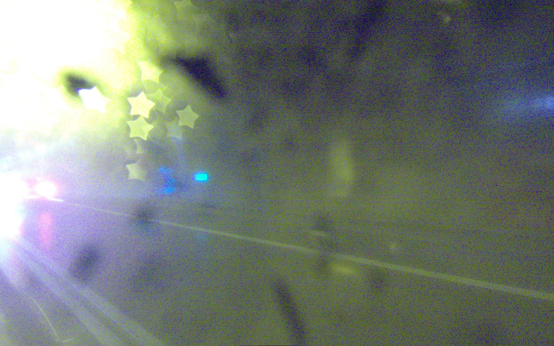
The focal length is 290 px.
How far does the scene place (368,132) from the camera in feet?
29.9

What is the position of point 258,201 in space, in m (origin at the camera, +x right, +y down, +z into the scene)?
(-0.60, 1.20, 12.12)

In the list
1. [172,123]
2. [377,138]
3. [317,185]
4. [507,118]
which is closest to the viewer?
[507,118]

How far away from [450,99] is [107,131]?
62.9 ft

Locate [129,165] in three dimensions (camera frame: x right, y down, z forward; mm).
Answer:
(-9875, -429, 19826)

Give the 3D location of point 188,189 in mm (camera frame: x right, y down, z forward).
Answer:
(-4624, 955, 15768)

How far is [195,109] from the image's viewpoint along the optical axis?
1409 centimetres

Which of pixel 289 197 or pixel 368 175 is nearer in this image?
pixel 368 175

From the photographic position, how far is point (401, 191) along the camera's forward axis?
840cm

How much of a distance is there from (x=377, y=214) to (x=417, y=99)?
3.40 meters

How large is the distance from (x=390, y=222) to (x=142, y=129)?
52.4 feet

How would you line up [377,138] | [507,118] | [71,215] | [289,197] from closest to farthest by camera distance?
[507,118]
[377,138]
[289,197]
[71,215]

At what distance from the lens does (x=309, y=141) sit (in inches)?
416

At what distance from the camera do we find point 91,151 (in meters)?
18.8

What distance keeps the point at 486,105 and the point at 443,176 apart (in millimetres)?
1936

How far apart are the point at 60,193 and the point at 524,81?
16236 millimetres

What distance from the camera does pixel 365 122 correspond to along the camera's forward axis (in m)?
9.12

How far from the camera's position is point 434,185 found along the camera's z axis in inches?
311

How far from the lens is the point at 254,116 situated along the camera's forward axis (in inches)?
476

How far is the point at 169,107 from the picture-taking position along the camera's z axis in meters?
14.6

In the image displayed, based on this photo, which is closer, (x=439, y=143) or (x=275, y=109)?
(x=439, y=143)

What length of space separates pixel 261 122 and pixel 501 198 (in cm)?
823
